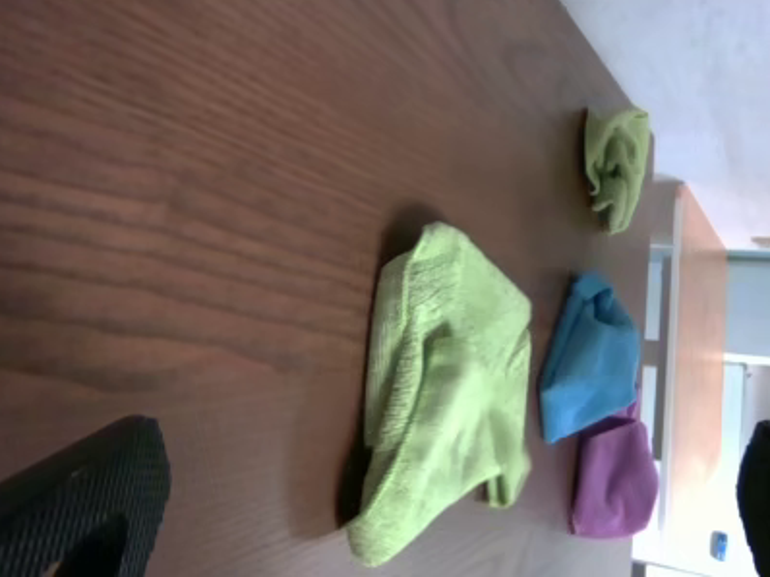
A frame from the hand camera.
Prompt: Toward which side of the frame must the green cloth at [449, 328] be moved to get to the magenta cloth at [618, 473]? Say left or right.
Response: Right.

Prompt: right or left: where does the blue cloth at [587, 390] have to go to get to the green cloth at [449, 328]?
Response: Left.

Prompt: Is the blue cloth at [587, 390] less than 5 cm wide from edge to edge? Reply YES or NO.
Response: NO.

Prompt: If the magenta cloth at [618, 473] were slid to the green cloth at [449, 328], which way would it move in the image, down or up?
Response: Up.

Prompt: When the green cloth at [449, 328] is moved over to the blue cloth at [587, 390], does it end up farther from the camera or closer to it?
Response: Farther.

